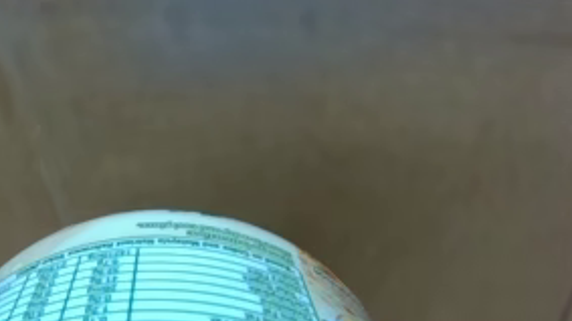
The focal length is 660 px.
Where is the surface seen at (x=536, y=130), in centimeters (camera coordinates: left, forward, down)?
(-5.4, 15.8, -0.6)

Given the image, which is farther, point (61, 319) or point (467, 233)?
point (467, 233)

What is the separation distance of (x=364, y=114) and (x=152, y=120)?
5.0 centimetres

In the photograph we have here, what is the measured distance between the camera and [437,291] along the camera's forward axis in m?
0.191

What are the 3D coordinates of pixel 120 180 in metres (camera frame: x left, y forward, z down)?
(0.044, 0.172, 0.005)

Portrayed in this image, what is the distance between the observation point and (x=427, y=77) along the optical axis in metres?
0.151

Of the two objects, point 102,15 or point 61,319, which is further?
point 102,15

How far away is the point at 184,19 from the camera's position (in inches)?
5.66

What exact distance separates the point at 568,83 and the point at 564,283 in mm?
62

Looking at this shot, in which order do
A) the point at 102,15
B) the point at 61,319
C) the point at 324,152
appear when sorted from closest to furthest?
the point at 61,319 → the point at 102,15 → the point at 324,152

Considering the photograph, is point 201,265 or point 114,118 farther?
point 114,118

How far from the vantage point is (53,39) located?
0.146 m

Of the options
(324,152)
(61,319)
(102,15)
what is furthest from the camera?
(324,152)

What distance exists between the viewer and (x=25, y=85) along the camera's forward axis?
0.505 ft

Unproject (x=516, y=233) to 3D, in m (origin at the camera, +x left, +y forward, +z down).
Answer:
(-0.057, 0.177, 0.019)

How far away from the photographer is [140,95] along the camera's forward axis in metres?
0.156

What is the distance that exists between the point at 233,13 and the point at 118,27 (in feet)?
0.085

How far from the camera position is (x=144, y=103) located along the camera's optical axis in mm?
157

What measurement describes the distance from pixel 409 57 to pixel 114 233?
0.278ft

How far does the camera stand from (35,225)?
183 millimetres

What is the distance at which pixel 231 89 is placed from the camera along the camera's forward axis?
0.154m

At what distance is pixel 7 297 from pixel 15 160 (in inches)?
3.94

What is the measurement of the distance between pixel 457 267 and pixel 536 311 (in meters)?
0.028
